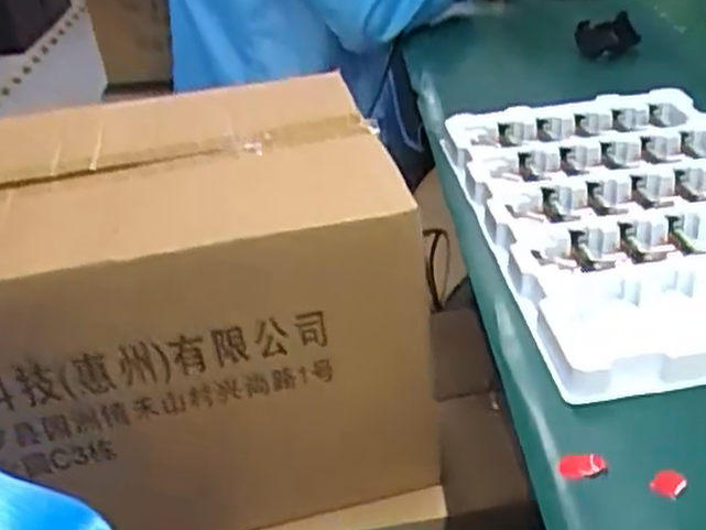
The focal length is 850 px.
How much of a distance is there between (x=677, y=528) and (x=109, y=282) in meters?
0.39

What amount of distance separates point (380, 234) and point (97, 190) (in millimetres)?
247

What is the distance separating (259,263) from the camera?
0.59 meters

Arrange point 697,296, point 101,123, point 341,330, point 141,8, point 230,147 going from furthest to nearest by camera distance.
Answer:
1. point 141,8
2. point 101,123
3. point 230,147
4. point 341,330
5. point 697,296

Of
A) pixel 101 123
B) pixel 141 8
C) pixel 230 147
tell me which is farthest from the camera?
pixel 141 8

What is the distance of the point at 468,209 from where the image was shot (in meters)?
0.71

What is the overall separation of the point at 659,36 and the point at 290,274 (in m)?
0.63

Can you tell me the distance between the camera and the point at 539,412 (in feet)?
1.58

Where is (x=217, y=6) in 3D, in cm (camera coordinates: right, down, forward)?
(-20.0, -39.7, 143.8)

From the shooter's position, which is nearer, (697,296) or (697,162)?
(697,296)

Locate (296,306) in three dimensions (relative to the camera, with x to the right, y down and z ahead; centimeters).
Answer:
(-3.7, 3.0, 61.2)

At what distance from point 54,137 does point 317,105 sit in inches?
9.10

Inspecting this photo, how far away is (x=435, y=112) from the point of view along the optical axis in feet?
3.07

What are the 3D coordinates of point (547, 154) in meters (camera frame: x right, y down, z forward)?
(0.172, -0.097, 0.746)

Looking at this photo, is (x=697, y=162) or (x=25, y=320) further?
(x=697, y=162)

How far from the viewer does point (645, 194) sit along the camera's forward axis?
0.66 meters

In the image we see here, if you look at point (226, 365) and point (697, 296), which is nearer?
point (697, 296)

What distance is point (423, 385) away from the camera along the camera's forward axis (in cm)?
65.2

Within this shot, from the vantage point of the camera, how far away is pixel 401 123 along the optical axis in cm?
127.4

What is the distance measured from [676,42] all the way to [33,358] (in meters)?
0.79

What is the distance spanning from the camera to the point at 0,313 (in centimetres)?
58.4

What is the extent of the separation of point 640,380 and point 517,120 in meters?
0.41

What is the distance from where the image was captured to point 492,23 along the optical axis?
120.1 centimetres
